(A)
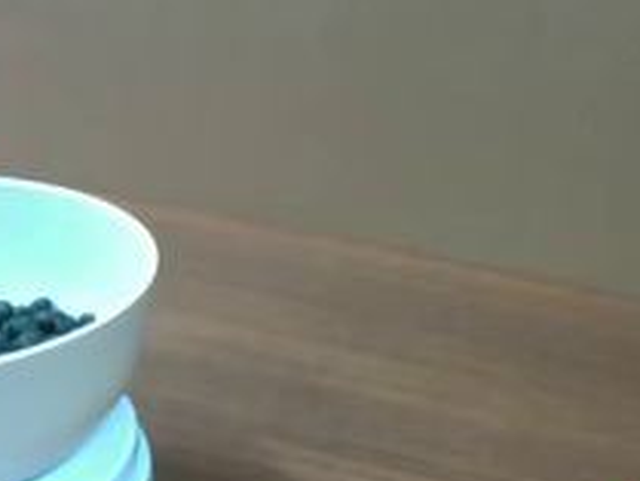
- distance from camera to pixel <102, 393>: 348 millimeters
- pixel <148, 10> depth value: 658 millimeters
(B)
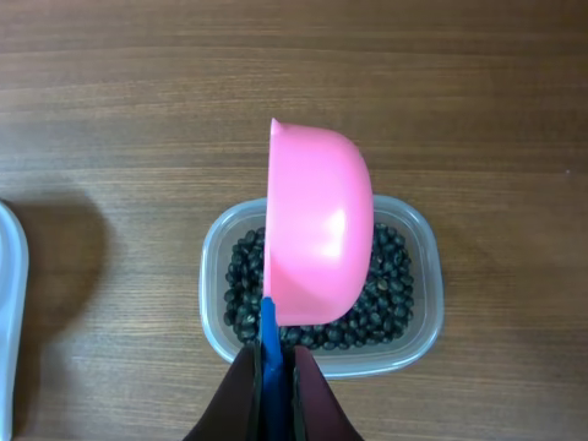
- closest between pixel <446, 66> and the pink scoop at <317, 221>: the pink scoop at <317, 221>
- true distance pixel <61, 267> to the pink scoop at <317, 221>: 322 millimeters
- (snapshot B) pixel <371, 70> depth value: 390 millimeters
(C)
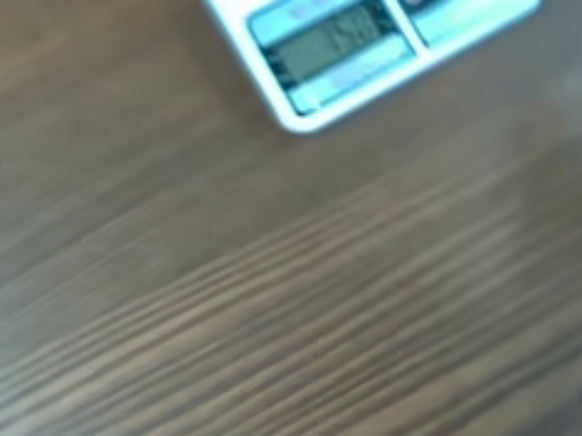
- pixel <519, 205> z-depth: 398 millimeters
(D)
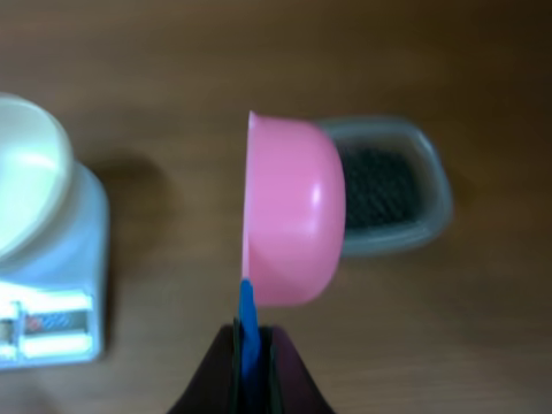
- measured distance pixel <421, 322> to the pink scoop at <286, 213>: 304 millimeters
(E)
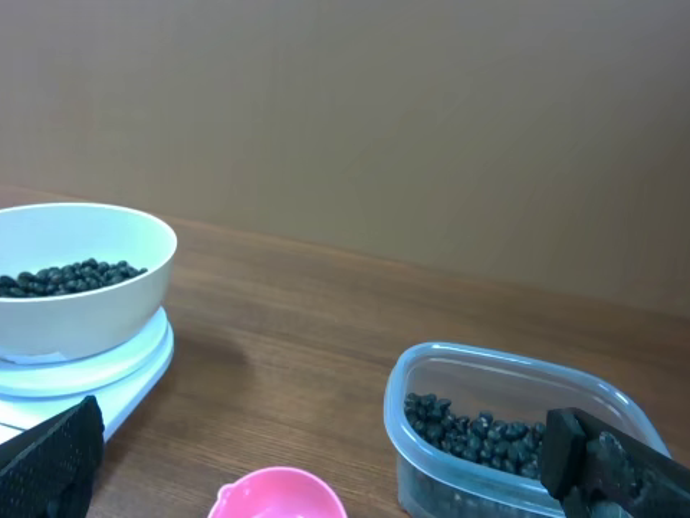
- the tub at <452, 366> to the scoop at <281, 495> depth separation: 84 millimeters
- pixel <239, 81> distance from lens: 573 millimeters
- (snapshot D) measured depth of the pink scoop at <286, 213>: 117 millimeters
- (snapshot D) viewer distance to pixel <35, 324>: 339 millimeters
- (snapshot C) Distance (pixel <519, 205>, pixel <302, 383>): 136 millimeters
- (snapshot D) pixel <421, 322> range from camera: 366 millimeters
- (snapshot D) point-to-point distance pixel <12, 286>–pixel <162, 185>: 179 millimeters
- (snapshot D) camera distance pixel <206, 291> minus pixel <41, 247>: 61 millimeters
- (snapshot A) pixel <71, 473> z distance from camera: 356 millimeters
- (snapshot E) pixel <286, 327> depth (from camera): 459 millimeters
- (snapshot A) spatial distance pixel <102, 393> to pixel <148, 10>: 368 millimeters
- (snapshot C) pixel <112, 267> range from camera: 367 millimeters
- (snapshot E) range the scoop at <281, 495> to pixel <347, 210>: 413 millimeters
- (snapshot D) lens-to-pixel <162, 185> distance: 418 millimeters
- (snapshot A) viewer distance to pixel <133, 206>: 700 millimeters
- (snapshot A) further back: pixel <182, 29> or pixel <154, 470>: pixel <182, 29>
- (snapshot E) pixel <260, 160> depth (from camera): 610 millimeters
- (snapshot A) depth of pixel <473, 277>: 625 millimeters
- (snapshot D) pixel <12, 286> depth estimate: 348 millimeters
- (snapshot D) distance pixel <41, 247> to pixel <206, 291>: 156 millimeters
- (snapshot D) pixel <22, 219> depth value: 358 millimeters
